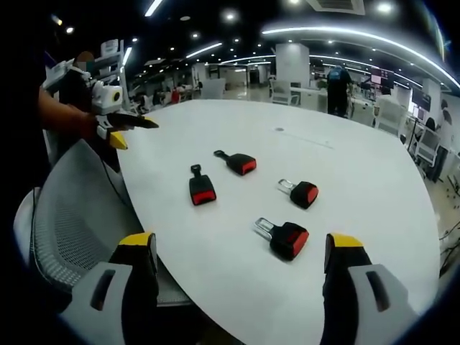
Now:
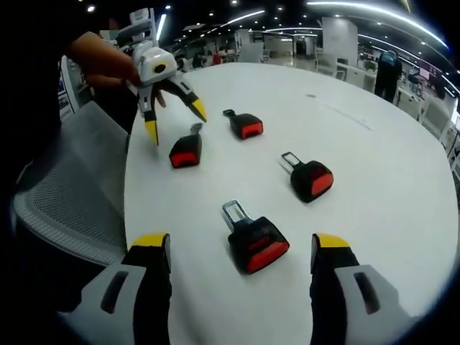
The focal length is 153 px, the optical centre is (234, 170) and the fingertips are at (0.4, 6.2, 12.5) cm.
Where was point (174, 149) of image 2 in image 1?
[192, 190]
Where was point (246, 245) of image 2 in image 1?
[285, 240]
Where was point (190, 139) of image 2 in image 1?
[200, 180]
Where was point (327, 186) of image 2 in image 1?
[315, 196]
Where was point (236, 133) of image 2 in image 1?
[234, 170]
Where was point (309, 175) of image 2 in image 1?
[303, 191]
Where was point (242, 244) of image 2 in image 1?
[282, 240]
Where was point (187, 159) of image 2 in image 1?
[207, 196]
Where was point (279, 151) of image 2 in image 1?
[275, 179]
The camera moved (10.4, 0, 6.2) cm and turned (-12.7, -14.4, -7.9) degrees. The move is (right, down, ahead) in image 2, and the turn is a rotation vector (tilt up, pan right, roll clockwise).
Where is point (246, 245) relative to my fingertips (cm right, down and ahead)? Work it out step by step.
Match in image 1: (285, 240)
Lens distortion: too large to triangulate
Depth ≈ 13.1 cm
Right of the camera ≈ 1.2 cm
Down from the camera ≈ 7.0 cm
From the fingertips = (right, down, depth) − fingertips = (1.2, 7.0, 13.1) − (0.4, 6.2, 12.5) = (0.8, 0.8, 0.6) cm
Between the fingers? maybe
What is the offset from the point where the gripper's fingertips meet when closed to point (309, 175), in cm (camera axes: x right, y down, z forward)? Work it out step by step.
Match in image 1: (303, 191)
Lens distortion: too large to triangulate
Depth ≈ 18.0 cm
Right of the camera ≈ 9.7 cm
Down from the camera ≈ 0.5 cm
From the fingertips = (right, down, depth) − fingertips = (9.7, 0.5, 18.0) − (0.4, 6.2, 12.5) = (9.3, -5.7, 5.5) cm
Between the fingers? no
